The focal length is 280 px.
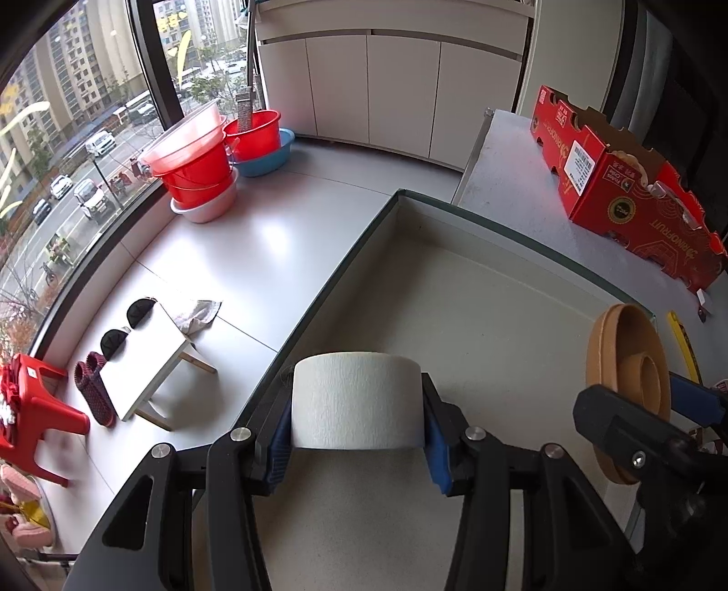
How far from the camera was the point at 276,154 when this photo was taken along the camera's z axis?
43.09 inches

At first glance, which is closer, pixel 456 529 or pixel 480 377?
pixel 456 529

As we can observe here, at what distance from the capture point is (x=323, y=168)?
1.143m

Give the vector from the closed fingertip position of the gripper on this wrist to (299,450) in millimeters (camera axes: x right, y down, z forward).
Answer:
(-26, 30, -14)

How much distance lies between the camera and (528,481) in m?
0.061

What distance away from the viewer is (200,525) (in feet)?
0.260

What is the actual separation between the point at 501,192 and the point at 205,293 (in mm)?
885

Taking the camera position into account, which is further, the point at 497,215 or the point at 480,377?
the point at 497,215

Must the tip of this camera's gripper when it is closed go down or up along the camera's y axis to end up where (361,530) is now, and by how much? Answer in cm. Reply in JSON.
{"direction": "down", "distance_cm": 6.4}

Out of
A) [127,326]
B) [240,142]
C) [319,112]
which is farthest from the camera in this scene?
[319,112]

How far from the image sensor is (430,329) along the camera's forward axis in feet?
0.484

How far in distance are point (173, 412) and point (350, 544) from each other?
774 mm

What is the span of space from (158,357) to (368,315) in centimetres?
59.7

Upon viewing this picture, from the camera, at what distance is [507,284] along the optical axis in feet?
0.534

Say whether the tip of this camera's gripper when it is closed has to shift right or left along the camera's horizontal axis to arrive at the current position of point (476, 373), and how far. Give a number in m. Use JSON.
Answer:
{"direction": "right", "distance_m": 0.062}

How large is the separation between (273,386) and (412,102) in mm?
1152

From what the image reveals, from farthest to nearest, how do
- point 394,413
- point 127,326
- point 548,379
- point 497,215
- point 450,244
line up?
point 127,326 → point 497,215 → point 450,244 → point 548,379 → point 394,413

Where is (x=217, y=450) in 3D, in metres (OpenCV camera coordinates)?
(-0.041, 0.041, 0.067)

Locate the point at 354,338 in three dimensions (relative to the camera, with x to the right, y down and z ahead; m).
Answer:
(-0.001, 0.014, 0.146)

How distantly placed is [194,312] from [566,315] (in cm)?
91.9

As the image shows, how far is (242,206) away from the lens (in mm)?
1043

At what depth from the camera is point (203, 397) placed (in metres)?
0.661

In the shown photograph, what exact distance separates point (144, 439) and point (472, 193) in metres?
0.948

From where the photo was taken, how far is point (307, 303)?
2.629 feet

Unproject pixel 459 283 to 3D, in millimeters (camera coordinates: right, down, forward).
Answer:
(63, -17, 163)

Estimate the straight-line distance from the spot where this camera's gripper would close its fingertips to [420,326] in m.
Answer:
0.047

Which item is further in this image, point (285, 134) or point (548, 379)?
point (285, 134)
